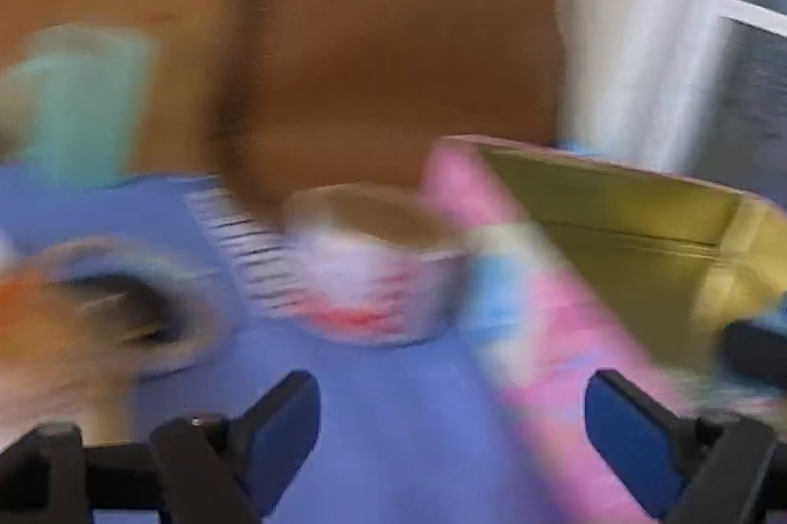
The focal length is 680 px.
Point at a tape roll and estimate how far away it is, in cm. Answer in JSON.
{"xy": [378, 264], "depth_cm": 31.5}
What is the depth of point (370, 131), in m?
0.582
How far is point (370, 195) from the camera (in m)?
0.368
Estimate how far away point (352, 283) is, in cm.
31.8
